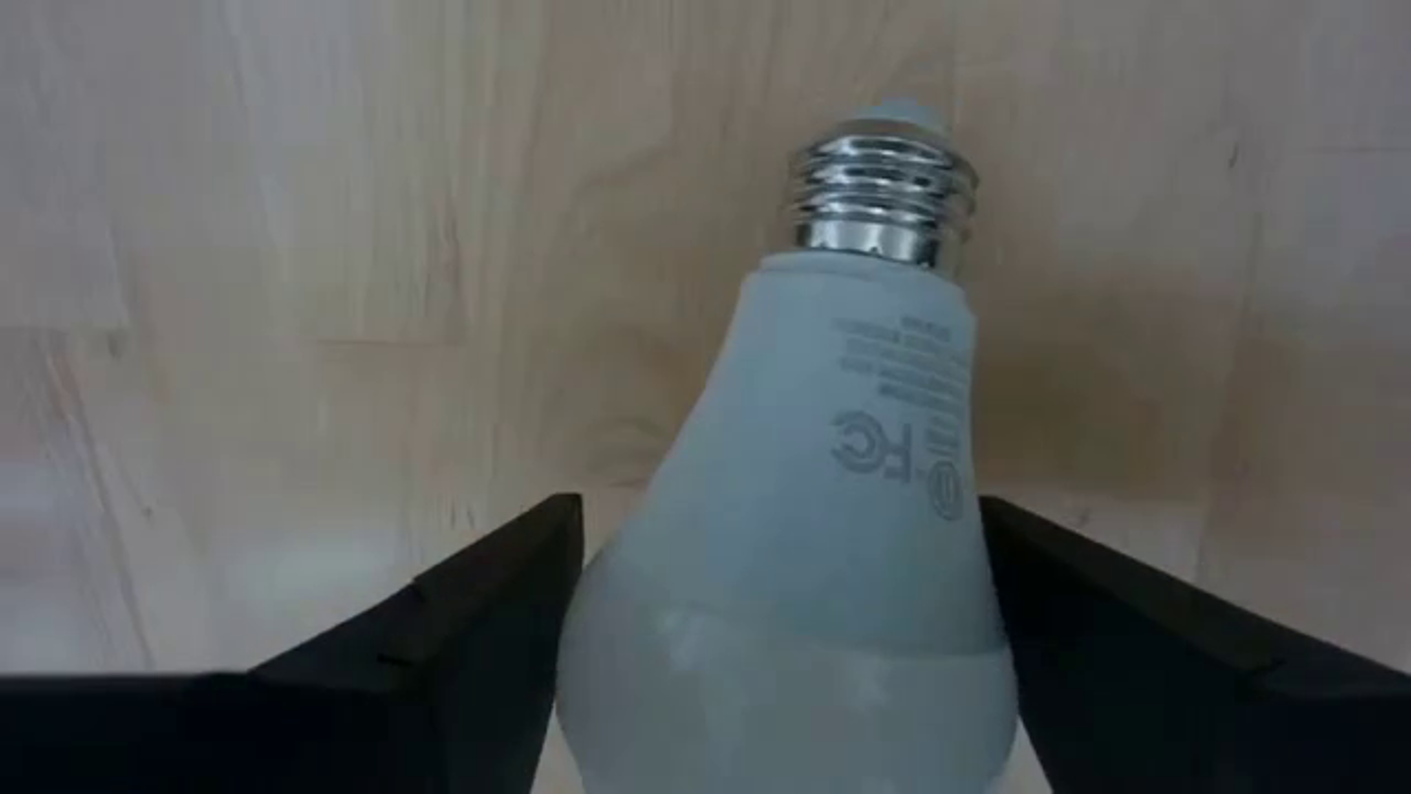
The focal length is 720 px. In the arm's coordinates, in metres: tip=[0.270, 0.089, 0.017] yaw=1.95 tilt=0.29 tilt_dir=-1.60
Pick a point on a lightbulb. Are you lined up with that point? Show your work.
Lightbulb: at (816, 530)
Spot straight below the gripper: (777, 526)
Offset right in the image ≈ 0.010 m
Offset up in the image ≈ 0.013 m
Image right, in the arm's axes = (cos(yaw), sin(yaw)) = (cos(1.95), sin(1.95)) = (-0.370, 0.929)
Image up, in the arm's axes = (-sin(yaw), cos(yaw)) = (-0.929, -0.370)
Move = offset right × image right + offset up × image up = 0.010 × (-0.370, 0.929) + 0.013 × (-0.929, -0.370) = (-0.016, 0.004) m
Goal = tip + move = (0.270, 0.089) + (-0.016, 0.004) = (0.254, 0.093) m
Length of the move = √((-0.016)² + 0.004²) = 0.016 m
Lined up (within 0.02 m)? 0.016 < 0.02, so yes
